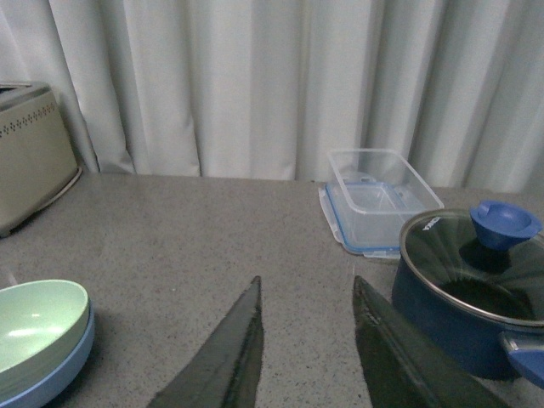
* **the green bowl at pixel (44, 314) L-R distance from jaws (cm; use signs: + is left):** 25.1
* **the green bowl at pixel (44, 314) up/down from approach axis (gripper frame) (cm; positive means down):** 20.7
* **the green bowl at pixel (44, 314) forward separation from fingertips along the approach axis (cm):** 17.6
